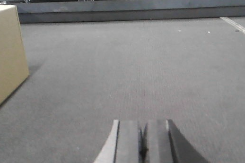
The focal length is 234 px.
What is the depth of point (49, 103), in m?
0.416
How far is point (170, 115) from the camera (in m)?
0.366
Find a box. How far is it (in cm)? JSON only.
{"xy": [6, 53], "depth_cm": 41.9}
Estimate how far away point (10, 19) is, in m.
0.432
